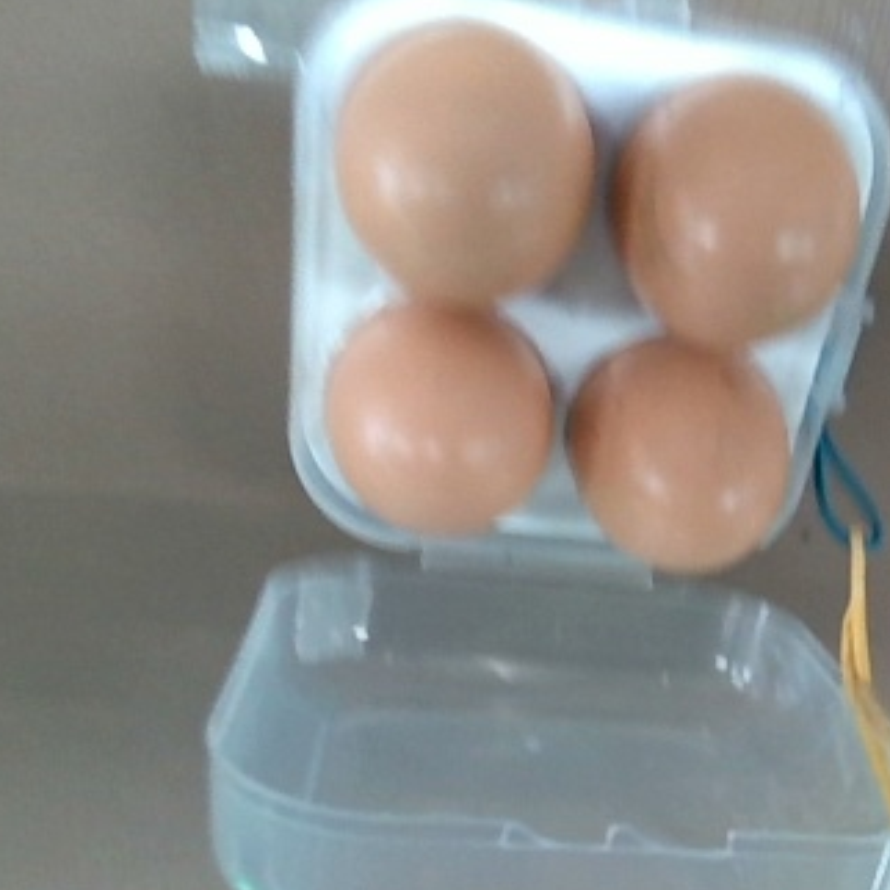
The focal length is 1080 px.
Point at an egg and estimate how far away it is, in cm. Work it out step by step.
Position in the image: (465, 164)
Opposite edges: (465, 20), (465, 305)
Size in the image = 305 - 20 = 285 px
Physical size ≈ 4.6 cm
Distance = focal length · physical size / size in the image = 1080 · 4.6 / 285 = 17.4 cm
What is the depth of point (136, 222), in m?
0.20
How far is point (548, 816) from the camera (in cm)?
20.4
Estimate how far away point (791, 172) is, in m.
0.18
